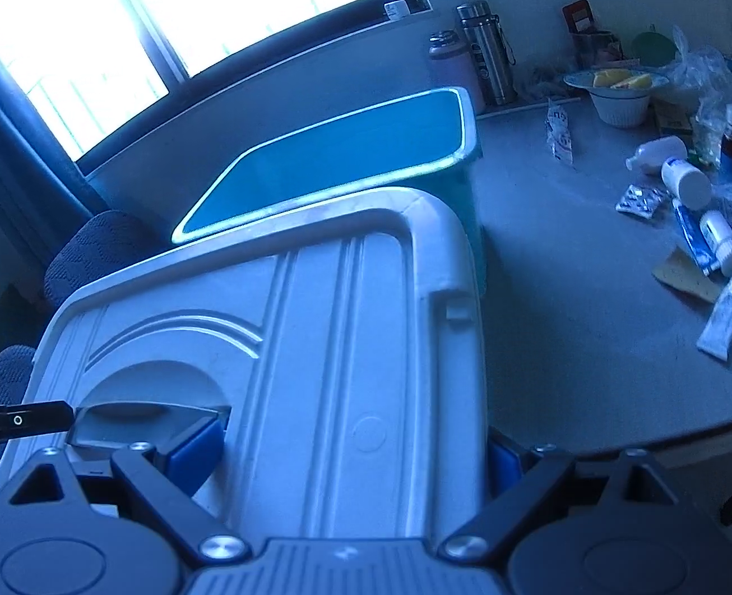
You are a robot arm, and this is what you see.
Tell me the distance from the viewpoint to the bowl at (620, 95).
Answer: 516 mm
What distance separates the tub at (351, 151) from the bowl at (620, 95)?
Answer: 446 mm
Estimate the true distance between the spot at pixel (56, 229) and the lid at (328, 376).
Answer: 1355 mm
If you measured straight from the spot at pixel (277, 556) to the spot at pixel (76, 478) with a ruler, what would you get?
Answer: 48 mm
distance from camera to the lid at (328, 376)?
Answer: 133 mm
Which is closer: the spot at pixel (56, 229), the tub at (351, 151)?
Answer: the tub at (351, 151)
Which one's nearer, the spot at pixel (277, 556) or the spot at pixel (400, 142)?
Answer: the spot at pixel (277, 556)
